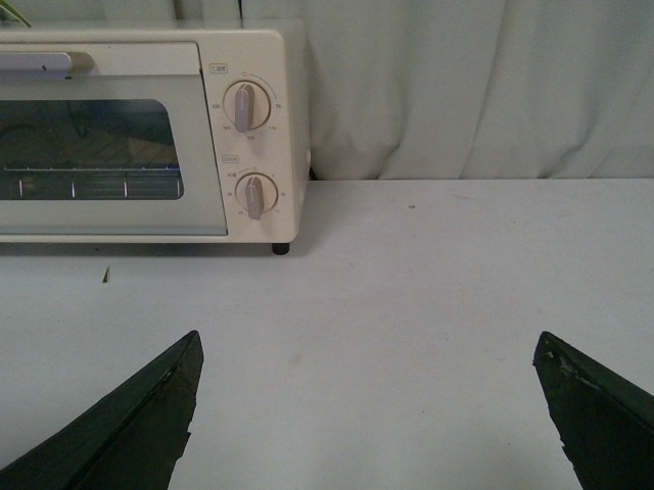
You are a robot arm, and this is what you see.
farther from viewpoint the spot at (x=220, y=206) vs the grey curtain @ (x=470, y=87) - the grey curtain @ (x=470, y=87)
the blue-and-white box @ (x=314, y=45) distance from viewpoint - not in the image
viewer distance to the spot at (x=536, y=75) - 19 inches
